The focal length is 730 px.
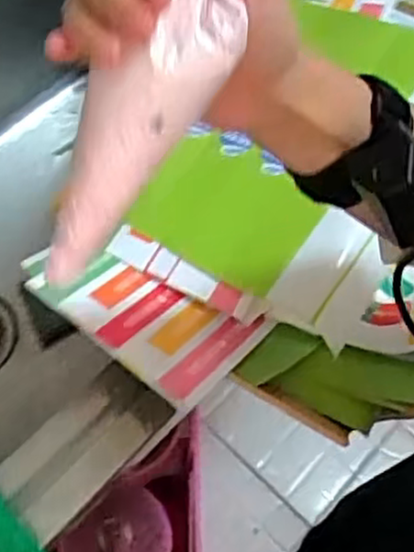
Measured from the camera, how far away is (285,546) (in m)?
1.295

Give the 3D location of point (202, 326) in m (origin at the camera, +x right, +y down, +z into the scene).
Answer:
(-0.004, 0.038, 0.579)

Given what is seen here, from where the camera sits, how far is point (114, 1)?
28.3 centimetres

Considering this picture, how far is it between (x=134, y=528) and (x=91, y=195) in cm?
86.0

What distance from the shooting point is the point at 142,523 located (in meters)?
1.078

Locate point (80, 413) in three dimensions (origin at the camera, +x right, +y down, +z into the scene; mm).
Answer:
(-100, 107, 581)

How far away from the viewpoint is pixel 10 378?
84.4 cm

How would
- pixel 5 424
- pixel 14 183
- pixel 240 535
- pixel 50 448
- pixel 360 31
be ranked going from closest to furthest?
1. pixel 50 448
2. pixel 360 31
3. pixel 5 424
4. pixel 14 183
5. pixel 240 535

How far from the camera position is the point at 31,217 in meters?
0.974

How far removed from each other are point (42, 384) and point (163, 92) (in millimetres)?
620

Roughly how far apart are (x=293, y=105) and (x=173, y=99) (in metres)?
0.077

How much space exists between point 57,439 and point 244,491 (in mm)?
824

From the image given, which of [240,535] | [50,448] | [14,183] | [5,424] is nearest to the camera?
[50,448]

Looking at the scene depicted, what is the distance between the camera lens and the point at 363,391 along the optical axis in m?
0.574

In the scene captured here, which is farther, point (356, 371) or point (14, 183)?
point (14, 183)

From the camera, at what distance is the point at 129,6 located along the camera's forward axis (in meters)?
0.281

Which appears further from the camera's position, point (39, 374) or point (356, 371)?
point (39, 374)

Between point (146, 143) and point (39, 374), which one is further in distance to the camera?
point (39, 374)

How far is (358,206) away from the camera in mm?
414

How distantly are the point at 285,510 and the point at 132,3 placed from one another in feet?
3.850

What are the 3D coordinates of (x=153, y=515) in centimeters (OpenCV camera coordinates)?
(-7.8, 33.7, 107.9)

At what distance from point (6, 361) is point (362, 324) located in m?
0.440

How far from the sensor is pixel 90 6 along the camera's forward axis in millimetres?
294
